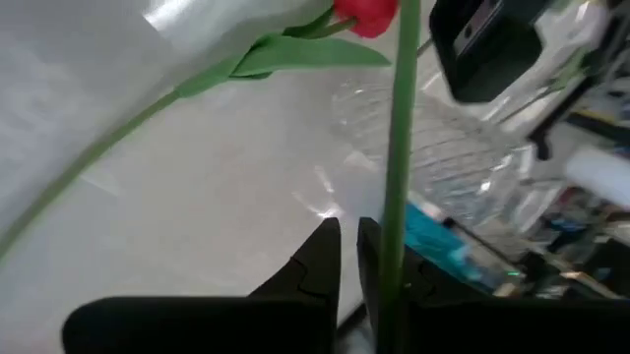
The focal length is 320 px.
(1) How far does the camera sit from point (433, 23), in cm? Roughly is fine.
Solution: 17 cm
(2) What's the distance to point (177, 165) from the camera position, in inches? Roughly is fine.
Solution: 7 in
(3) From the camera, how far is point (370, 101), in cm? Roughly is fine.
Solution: 25 cm
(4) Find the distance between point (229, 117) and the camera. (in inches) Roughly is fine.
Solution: 7 in
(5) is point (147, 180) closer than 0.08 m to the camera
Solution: no
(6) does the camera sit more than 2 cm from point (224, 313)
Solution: yes
